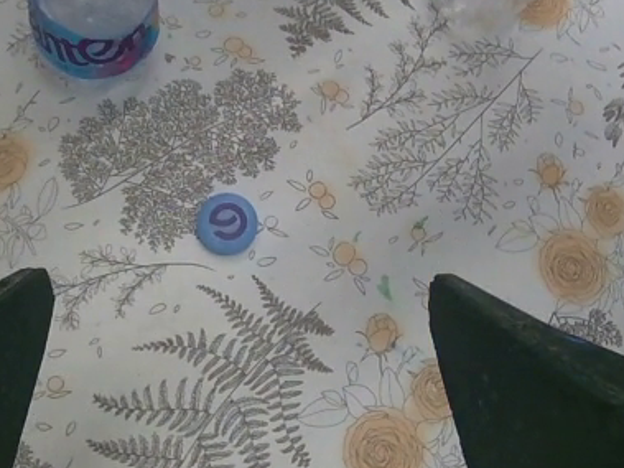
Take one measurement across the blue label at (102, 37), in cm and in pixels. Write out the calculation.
Actual span ≈ 5.8 cm
Edges: (33, 34), (156, 40)
Span in pixels = √((156 - 33)² + (40 - 34)²) = 123 px
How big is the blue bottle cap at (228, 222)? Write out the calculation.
Actual span ≈ 3.1 cm
Edges: (228, 193), (228, 254)
Span in pixels = 254 - 193 = 61 px
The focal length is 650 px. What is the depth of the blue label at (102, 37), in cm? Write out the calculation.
Distance from the camera = focal length · actual span / span in pixels = 650 · 5.8 / 123 = 30.7 cm
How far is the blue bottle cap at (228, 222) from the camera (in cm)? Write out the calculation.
Distance from the camera = focal length · actual span / span in pixels = 650 · 3.1 / 61 = 33.0 cm
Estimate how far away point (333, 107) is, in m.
0.361
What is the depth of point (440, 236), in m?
0.346
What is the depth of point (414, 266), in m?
0.339
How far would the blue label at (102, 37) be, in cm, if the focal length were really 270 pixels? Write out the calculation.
Distance from the camera = focal length · actual span / span in pixels = 270 · 5.8 / 123 = 12.7 cm
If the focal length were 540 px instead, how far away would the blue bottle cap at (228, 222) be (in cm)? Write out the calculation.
Distance from the camera = focal length · actual span / span in pixels = 540 · 3.1 / 61 = 27.4 cm
